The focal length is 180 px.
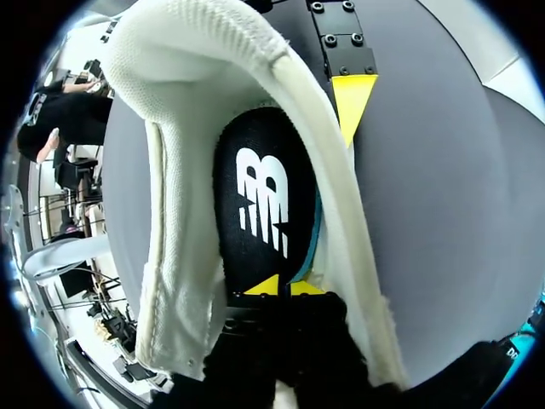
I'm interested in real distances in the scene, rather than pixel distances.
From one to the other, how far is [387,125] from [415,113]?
0.028 meters

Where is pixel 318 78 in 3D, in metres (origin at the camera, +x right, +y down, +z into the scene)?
(0.025, -0.099, 0.108)

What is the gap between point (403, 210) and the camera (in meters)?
0.103

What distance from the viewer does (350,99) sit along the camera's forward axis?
61 mm

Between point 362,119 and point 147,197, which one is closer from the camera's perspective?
point 362,119

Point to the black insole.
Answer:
(260, 205)

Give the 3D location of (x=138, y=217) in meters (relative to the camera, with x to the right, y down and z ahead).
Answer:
(-0.209, 0.011, 0.191)

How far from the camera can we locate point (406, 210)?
0.102 meters

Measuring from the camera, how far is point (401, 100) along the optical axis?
92mm

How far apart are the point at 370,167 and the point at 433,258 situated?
86 millimetres

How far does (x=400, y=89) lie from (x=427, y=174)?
0.067m

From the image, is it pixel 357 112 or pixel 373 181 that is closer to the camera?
pixel 357 112

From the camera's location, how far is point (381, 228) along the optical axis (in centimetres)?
10.9

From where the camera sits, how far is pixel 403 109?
0.093 meters

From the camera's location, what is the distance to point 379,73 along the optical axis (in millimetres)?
94

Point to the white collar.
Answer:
(184, 170)

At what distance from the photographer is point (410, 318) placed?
104 mm

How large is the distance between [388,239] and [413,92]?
0.378 feet

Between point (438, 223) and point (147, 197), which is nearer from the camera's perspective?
point (438, 223)
